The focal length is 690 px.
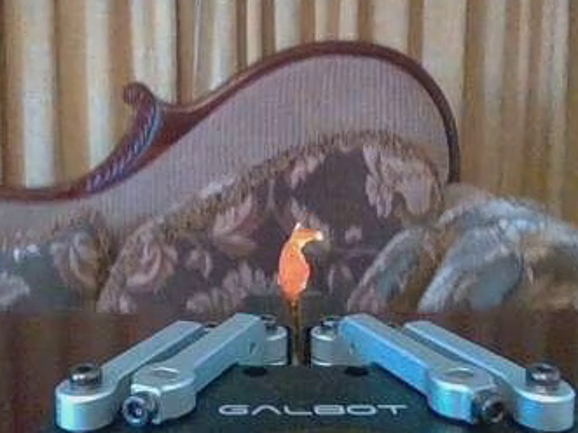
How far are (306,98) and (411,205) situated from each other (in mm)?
385

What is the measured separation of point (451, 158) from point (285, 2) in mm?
808

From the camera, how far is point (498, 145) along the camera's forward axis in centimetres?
235.0

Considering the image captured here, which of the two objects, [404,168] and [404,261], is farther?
[404,168]

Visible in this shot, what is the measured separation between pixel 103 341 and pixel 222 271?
3.099ft

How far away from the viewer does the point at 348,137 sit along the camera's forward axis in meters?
1.47

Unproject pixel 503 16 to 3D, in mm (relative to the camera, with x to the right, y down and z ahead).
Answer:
(717, -670, 2256)

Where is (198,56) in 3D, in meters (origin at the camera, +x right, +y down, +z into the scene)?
(-0.288, -0.510, 2.127)

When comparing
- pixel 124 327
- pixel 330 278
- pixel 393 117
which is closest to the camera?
pixel 124 327

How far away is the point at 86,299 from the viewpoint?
4.762ft

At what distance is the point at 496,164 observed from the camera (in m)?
2.36

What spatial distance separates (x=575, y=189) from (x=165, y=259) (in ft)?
5.11

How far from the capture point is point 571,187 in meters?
2.35

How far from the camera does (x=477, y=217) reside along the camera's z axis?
1.40m

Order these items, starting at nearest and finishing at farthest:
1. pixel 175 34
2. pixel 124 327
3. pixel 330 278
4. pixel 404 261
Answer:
pixel 124 327
pixel 404 261
pixel 330 278
pixel 175 34

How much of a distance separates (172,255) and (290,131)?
1.382 feet

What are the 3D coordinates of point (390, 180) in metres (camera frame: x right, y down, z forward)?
(0.212, -0.078, 1.450)

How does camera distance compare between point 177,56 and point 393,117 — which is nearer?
point 393,117

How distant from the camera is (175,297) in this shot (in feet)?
4.60

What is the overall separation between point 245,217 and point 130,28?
38.40 inches

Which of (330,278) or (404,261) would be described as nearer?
(404,261)

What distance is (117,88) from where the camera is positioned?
6.985 ft

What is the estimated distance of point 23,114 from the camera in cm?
212.6
